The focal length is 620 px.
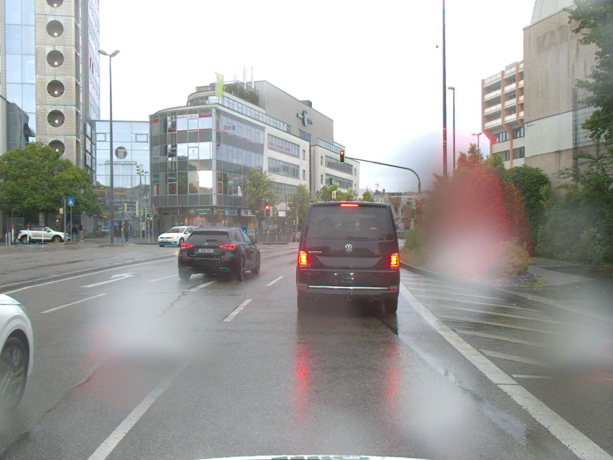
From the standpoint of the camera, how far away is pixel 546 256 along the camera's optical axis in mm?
25840

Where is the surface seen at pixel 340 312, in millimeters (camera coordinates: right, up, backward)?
(573, -1359, -10682)

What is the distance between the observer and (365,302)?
10.7 m

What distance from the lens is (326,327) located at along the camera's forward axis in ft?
34.8

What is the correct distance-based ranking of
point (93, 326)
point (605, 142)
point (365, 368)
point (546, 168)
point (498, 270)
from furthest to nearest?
1. point (546, 168)
2. point (605, 142)
3. point (498, 270)
4. point (365, 368)
5. point (93, 326)

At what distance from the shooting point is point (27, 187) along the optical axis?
6611 centimetres

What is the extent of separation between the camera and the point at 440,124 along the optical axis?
103ft

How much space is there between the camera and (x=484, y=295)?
14.5 m

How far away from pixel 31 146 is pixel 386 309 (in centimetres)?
6883

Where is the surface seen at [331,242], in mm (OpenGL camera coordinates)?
(436, -201, -10699)

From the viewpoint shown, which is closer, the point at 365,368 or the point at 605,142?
the point at 365,368

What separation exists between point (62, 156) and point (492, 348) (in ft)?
247

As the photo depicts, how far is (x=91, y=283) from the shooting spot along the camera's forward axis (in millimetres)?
15922

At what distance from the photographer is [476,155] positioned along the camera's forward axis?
18709 mm

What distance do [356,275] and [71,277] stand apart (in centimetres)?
1056

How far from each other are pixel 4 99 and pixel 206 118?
80.8 feet

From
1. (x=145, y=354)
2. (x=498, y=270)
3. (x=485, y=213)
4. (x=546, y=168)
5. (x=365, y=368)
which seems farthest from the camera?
(x=546, y=168)

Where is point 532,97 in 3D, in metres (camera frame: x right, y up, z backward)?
(11.40, 6.35, -31.52)

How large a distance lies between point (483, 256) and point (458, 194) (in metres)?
2.86

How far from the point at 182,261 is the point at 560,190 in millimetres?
20425

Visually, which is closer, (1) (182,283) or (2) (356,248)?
(2) (356,248)

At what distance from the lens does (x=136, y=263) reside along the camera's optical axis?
24.1m

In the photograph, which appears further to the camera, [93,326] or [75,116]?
[75,116]
